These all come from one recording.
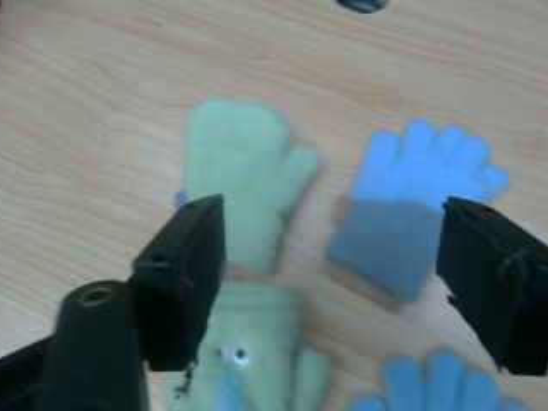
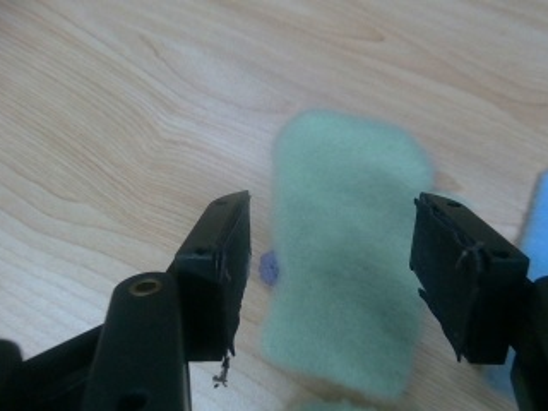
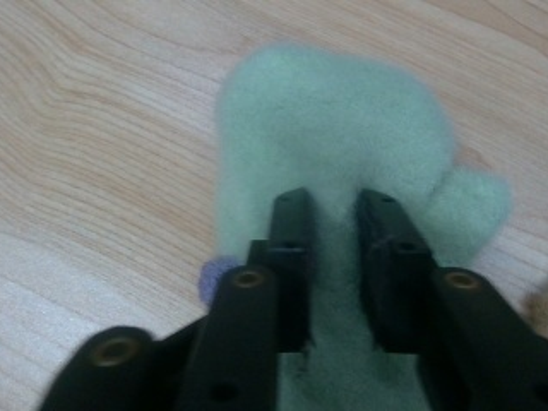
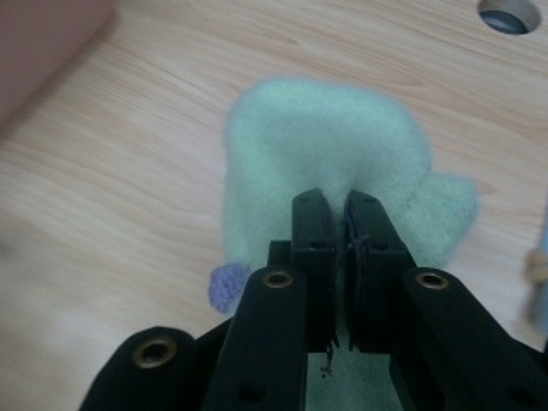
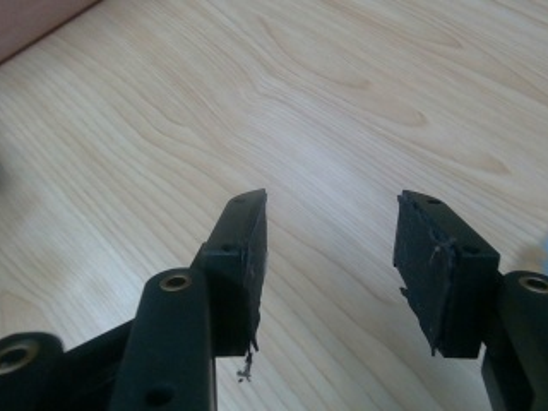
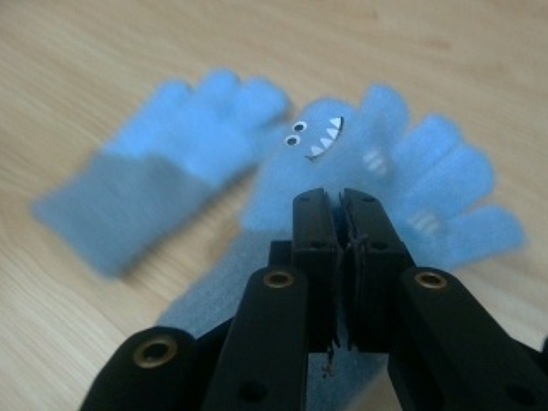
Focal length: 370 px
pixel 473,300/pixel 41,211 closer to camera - pixel 473,300
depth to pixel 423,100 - 8.1in
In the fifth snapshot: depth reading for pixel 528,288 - 2.5in
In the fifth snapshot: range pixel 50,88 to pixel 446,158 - 10.2in
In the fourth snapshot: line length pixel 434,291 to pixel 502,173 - 8.0in
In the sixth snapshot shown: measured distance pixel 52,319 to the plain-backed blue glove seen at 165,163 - 3.3in
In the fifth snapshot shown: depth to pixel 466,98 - 8.2in
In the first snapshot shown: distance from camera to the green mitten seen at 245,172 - 8.9in
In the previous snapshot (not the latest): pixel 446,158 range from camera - 7.6in
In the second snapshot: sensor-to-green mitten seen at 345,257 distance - 6.3in
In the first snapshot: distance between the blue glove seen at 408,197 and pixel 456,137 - 2.4in
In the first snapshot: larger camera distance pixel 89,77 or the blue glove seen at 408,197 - pixel 89,77
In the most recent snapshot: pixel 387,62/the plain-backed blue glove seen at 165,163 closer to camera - the plain-backed blue glove seen at 165,163
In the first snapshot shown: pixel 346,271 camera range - 8.6in
